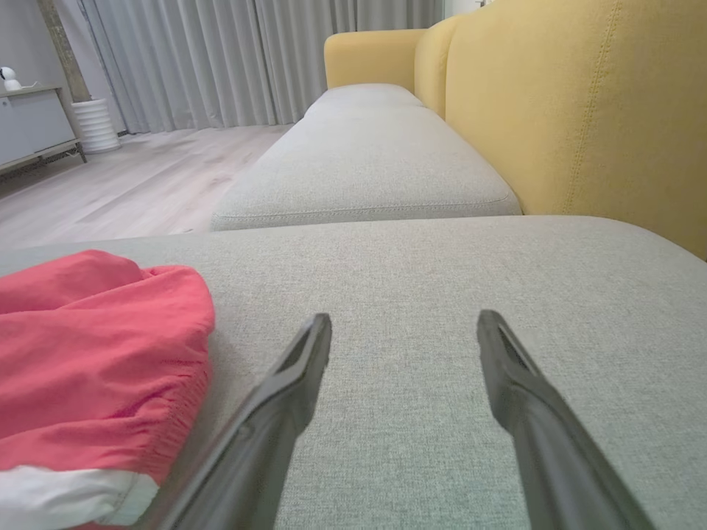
What depth would a depth sensor at the camera report for the garment @ column 60, row 354? Tell me briefly. Roughly 183mm from the viewpoint.
hey which is further back, point column 413, row 112 or point column 219, row 54
Answer in a sentence. It's point column 219, row 54.
how far between the garment @ column 60, row 354 and point column 219, row 161
Answer in a sentence. My estimate is 2456mm.
